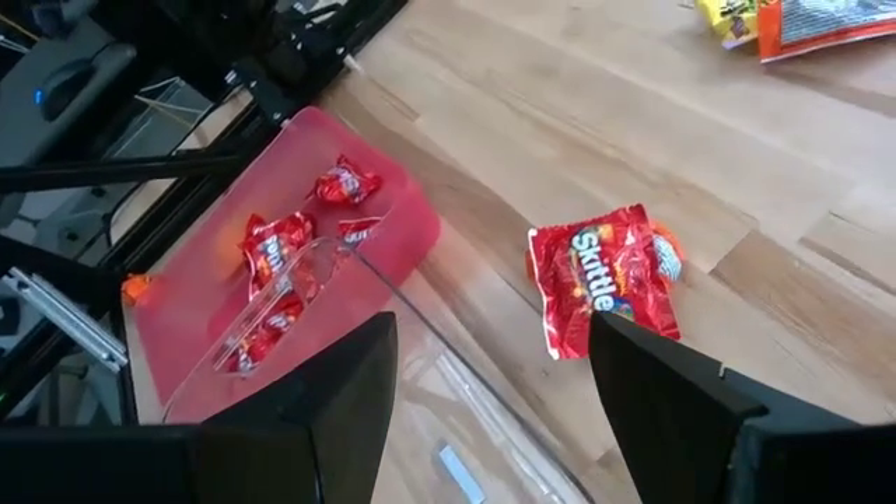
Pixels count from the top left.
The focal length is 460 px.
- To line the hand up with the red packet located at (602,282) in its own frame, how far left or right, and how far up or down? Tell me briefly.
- Move 7.3 centimeters right and 5.2 centimeters down.
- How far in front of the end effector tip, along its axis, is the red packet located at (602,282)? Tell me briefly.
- 14.2 centimeters from the fingertips.
